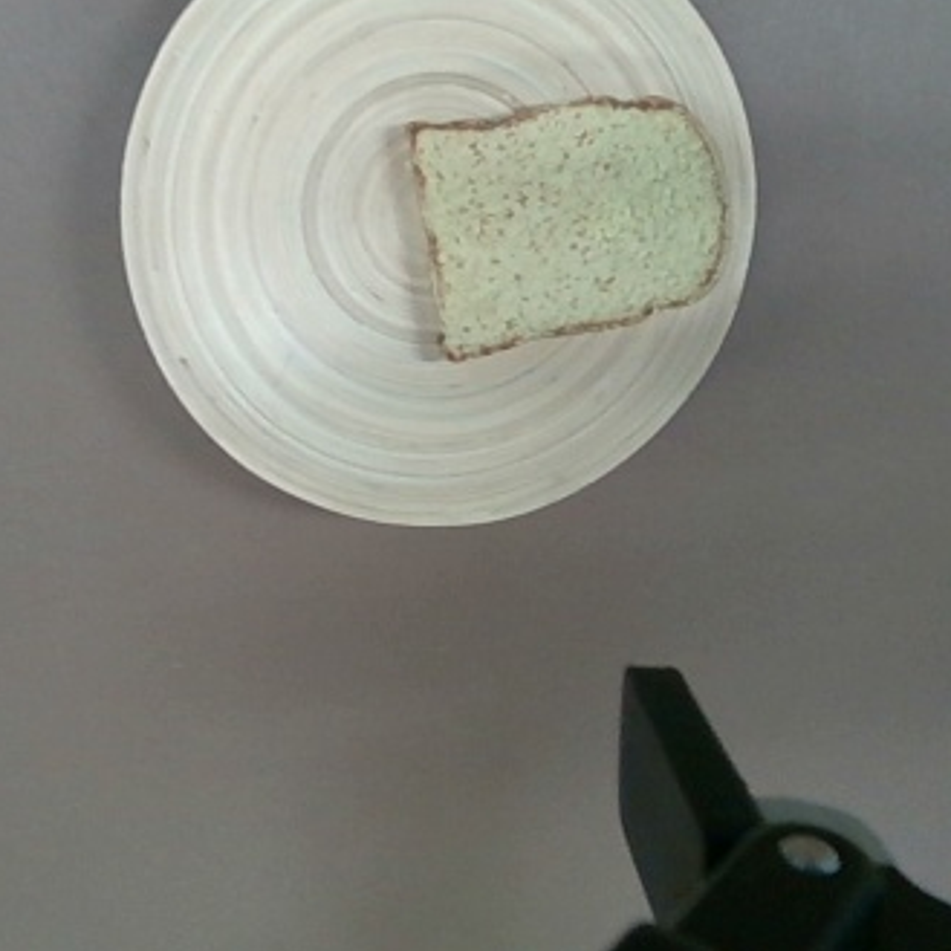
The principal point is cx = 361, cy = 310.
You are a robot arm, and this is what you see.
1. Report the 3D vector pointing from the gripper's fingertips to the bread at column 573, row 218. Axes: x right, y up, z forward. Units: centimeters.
(11.1, 10.6, 37.1)
